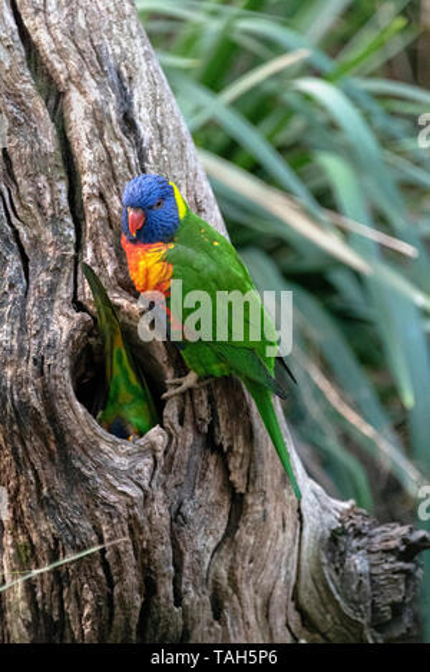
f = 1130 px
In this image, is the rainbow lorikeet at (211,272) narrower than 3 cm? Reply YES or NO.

NO

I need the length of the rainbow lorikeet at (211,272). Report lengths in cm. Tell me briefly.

That's around 26.1 cm.

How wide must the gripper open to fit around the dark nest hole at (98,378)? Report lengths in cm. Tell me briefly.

Somewhere near 7.0 cm.

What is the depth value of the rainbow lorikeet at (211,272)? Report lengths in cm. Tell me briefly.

It's about 82.9 cm away.

